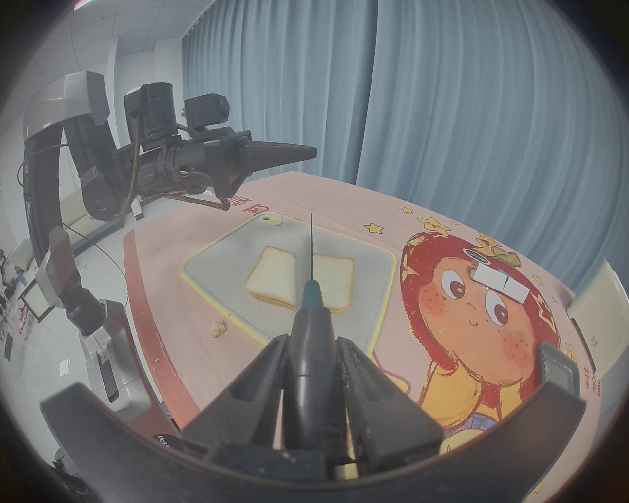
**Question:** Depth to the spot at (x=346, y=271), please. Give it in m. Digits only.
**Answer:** 0.202

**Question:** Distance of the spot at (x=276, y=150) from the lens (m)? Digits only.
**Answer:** 0.148

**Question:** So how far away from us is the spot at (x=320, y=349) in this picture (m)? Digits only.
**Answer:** 0.066

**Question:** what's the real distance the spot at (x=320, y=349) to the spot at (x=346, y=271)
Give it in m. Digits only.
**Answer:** 0.142

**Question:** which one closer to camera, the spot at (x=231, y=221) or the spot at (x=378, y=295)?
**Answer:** spot at (x=378, y=295)

